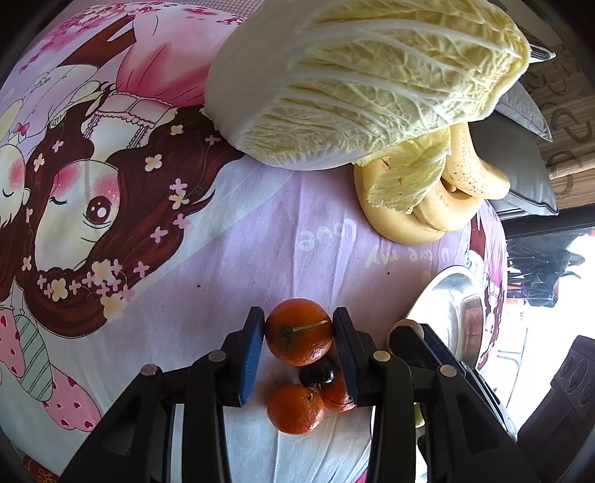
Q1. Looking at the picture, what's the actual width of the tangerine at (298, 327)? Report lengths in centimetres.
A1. 3.5

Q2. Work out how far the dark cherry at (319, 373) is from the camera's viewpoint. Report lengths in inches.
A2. 5.7

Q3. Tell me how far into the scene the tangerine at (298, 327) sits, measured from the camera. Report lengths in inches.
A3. 4.3

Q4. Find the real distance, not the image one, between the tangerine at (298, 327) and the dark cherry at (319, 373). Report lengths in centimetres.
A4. 6.2

